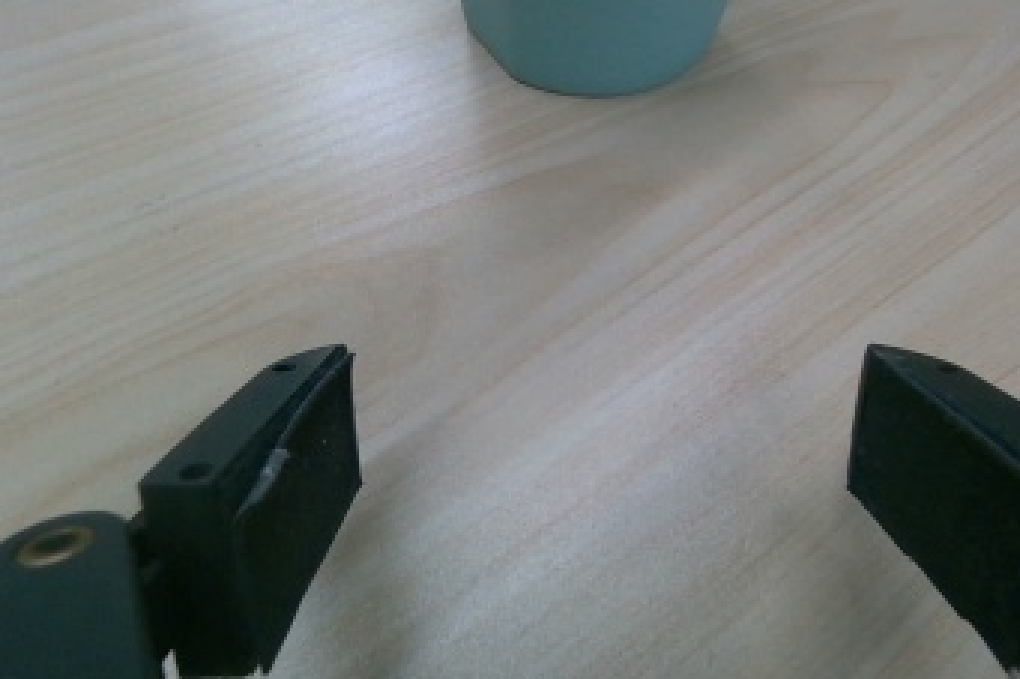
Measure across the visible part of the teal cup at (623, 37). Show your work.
True span ~ 6.2 cm
Edge pixels: (477, 37), (713, 37)
Span in pixels = 713 - 477 = 236 px
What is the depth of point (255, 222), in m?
0.144
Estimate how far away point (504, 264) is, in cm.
13.9
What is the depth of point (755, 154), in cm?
16.0
